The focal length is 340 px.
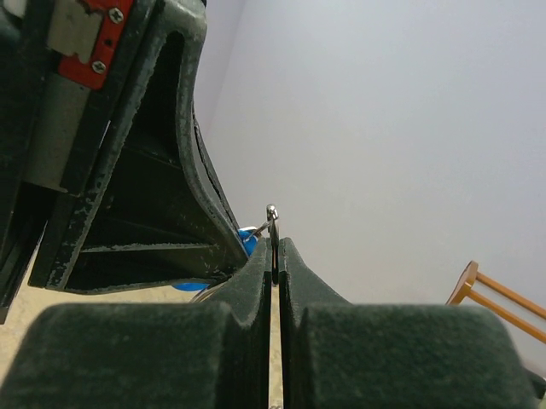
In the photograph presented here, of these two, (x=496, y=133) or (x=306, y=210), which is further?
(x=306, y=210)

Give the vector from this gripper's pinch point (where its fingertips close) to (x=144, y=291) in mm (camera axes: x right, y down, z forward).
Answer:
(-268, 151, 520)

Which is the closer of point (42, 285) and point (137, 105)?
point (137, 105)

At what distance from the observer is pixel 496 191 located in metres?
0.606

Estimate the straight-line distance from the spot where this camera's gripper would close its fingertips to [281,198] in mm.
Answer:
714

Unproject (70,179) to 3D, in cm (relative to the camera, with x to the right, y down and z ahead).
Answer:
(-4.8, -0.7, 7.7)

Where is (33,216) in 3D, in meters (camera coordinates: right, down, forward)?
(-0.072, 0.002, 0.098)

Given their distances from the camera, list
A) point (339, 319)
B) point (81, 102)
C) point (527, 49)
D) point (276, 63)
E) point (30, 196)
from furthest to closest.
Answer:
point (276, 63) → point (527, 49) → point (30, 196) → point (81, 102) → point (339, 319)

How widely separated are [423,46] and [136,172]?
0.696 m

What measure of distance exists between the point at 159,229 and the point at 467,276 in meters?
0.504

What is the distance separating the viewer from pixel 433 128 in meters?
0.649

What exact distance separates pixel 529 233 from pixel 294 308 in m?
0.680

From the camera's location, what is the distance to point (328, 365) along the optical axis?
0.102 feet

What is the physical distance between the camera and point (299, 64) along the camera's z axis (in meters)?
0.787

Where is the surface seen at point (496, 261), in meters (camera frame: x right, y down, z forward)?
(0.409, 0.098, 0.620)

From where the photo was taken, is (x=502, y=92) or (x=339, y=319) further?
(x=502, y=92)

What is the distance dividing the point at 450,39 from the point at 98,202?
712mm

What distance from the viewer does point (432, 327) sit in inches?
1.30

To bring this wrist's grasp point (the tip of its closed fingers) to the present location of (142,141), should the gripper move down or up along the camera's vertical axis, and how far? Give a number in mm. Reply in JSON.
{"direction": "up", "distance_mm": 34}

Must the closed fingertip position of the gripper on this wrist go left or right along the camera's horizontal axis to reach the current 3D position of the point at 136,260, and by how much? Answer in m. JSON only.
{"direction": "left", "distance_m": 0.054}

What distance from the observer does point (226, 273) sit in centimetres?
14.9

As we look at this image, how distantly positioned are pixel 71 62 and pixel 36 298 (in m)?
0.662

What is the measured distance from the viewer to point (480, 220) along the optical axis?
627 millimetres

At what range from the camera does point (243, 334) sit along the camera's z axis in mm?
44

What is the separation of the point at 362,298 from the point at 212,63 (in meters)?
0.693

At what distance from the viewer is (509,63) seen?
0.569 metres

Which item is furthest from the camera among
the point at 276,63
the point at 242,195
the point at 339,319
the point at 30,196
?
the point at 242,195
